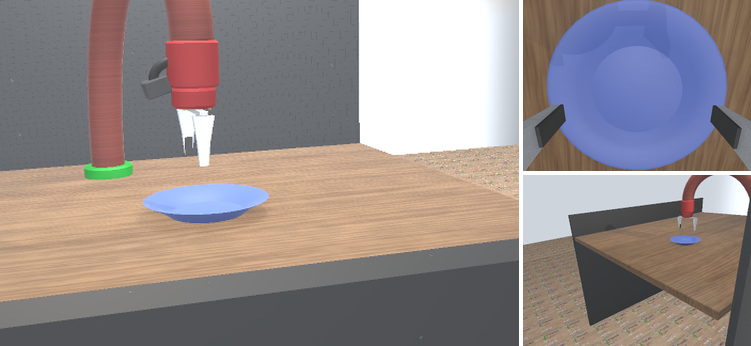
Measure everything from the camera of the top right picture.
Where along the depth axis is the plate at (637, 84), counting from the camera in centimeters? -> approximately 17.0 centimetres
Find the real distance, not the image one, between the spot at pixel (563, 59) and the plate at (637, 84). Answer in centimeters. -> approximately 7.7 centimetres
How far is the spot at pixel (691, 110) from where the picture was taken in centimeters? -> approximately 17.2 centimetres
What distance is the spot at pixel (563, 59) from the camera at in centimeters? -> approximately 14.8 centimetres
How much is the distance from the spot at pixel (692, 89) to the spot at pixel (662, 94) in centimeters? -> approximately 3.1 centimetres
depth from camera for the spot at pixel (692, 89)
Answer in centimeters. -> approximately 16.7 centimetres
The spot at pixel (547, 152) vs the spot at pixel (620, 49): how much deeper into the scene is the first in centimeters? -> approximately 4.1 centimetres
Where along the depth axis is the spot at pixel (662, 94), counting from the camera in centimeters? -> approximately 17.3 centimetres
